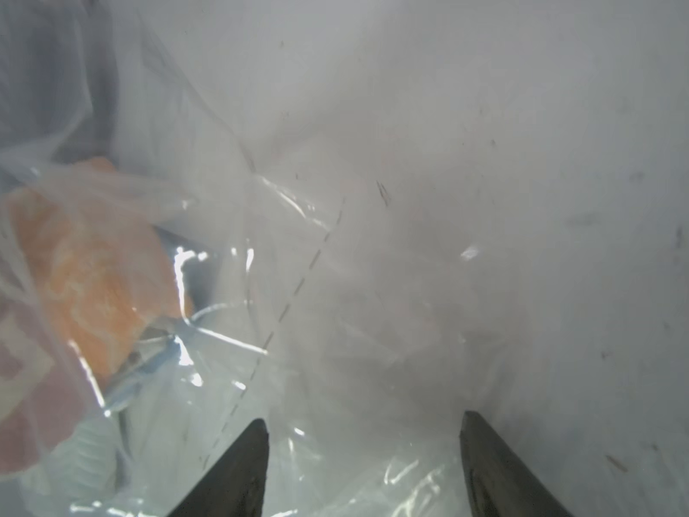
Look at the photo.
The camera sees pixel (x=448, y=306) at a depth of 0.105 m.
In camera coordinates, pixel (x=535, y=226) has a depth of 0.097 m.
Along the camera's viewing axis, pixel (x=433, y=190) is 0.111 m out.
